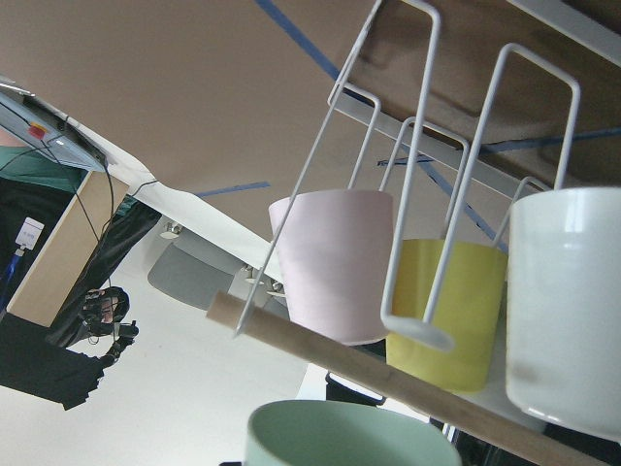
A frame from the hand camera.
Operator: For pixel 289,247 and pixel 147,19, which is farther from the camera?
Robot: Pixel 147,19
Operator: Let me know the depth of pixel 441,18. I need it in millimeters.
Robot: 222 millimetres
Operator: Is pixel 9,324 at a shallower depth than pixel 534,185? Reply YES or NO.
Robot: NO
Operator: Check whether the distance from the camera to pixel 308,235 exceeds 100 millimetres. Reply YES or NO.
Robot: YES
Operator: What's the camera depth reading for pixel 79,385? I need it in millimeters.
Robot: 1132 millimetres
Operator: How long would a straight line from pixel 79,385 to pixel 534,185 be? I need it in millimeters.
Robot: 1177 millimetres
